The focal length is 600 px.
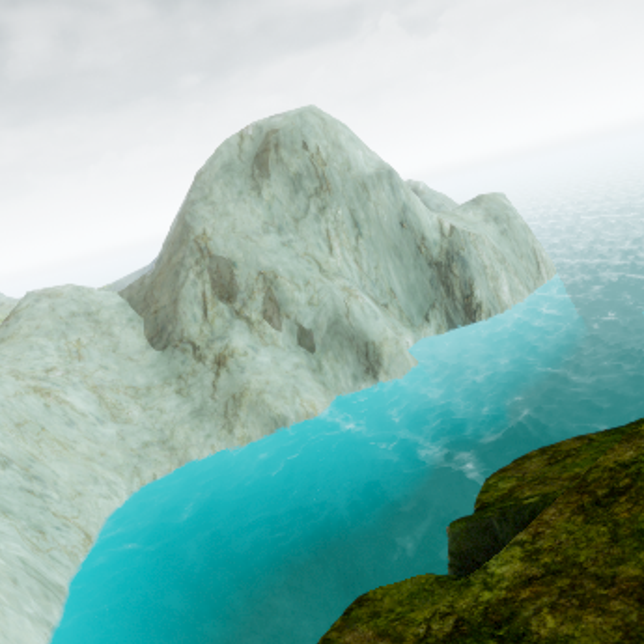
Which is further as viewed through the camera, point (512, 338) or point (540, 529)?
point (512, 338)

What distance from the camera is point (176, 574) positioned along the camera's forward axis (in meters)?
20.6

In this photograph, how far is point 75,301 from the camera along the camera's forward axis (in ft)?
101

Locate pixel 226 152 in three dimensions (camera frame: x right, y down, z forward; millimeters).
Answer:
(-5309, -9056, 34810)

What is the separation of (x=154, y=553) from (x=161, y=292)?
14354 mm

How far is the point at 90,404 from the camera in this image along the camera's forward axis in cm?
2537

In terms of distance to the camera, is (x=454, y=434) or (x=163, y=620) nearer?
(x=163, y=620)

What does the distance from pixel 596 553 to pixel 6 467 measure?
20.3 metres

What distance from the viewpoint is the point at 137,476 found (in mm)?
23091

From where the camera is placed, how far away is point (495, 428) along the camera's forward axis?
30.5 meters

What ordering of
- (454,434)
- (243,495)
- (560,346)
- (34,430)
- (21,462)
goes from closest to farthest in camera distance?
(21,462), (34,430), (243,495), (454,434), (560,346)

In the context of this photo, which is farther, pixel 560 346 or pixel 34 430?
pixel 560 346

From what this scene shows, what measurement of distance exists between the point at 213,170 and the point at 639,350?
164 ft

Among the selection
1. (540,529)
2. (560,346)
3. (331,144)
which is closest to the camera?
(540,529)

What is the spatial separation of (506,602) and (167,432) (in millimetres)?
22890

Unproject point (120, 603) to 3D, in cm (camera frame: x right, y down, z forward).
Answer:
(-648, 902, 1780)

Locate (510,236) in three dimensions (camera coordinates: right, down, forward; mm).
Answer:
(12136, -5239, 40297)

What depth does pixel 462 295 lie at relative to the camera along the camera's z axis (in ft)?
116

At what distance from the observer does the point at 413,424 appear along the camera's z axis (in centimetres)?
2827

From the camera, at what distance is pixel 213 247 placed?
103 ft

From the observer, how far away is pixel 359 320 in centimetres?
3015

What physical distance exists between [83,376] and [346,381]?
39.6 ft

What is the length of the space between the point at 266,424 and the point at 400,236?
50.5 ft
